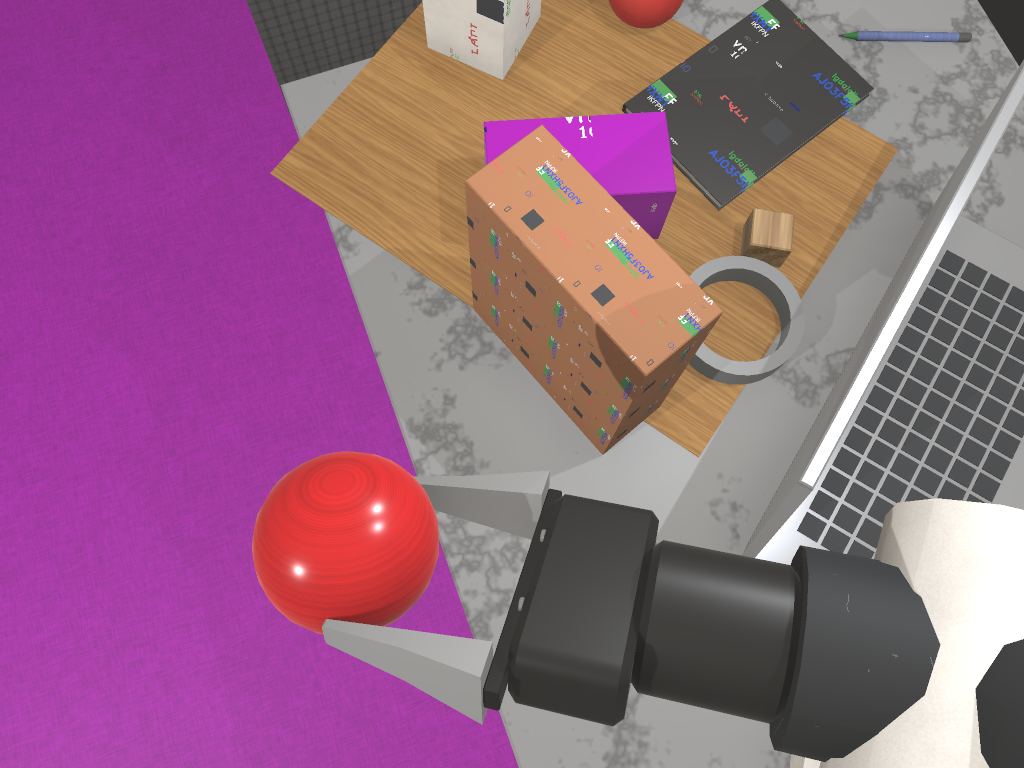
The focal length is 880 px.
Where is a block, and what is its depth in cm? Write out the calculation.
Position in the image: (768, 236)
Opposite edges: (764, 261), (771, 211)
Size in pixels = √((771 − 764)² + (261 − 211)²) = 50 px
Actual size ≈ 3.8 cm
Distance = focal length × actual size / size in pixels = 880 × 3.8 / 50 = 66.9 cm
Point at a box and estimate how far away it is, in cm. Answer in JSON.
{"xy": [579, 289], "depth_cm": 48.1}
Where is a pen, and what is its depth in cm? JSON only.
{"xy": [909, 36], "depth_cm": 76.3}
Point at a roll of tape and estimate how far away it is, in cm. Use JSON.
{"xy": [780, 300], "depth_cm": 68.0}
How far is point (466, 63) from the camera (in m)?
0.752
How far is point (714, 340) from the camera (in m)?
0.685
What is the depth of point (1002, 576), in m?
0.278
